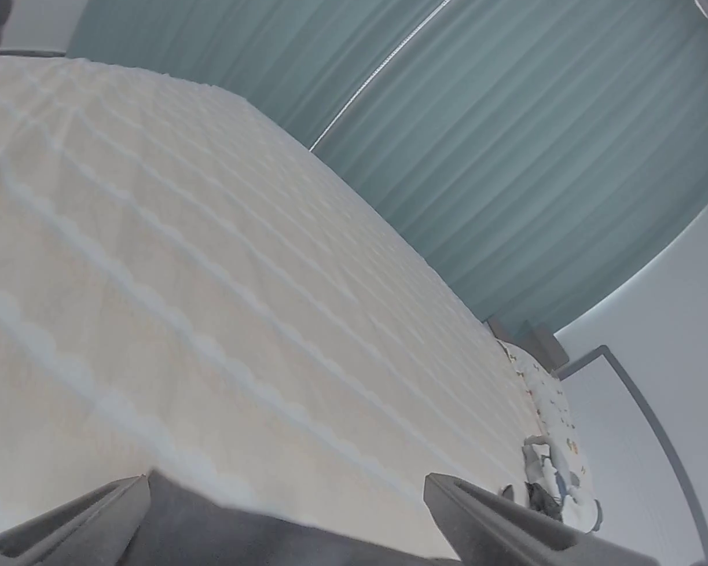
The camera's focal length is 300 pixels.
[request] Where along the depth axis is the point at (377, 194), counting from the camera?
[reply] 149.2 cm
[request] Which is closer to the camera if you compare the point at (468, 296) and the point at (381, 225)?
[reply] the point at (381, 225)
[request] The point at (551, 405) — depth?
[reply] 100.9 cm
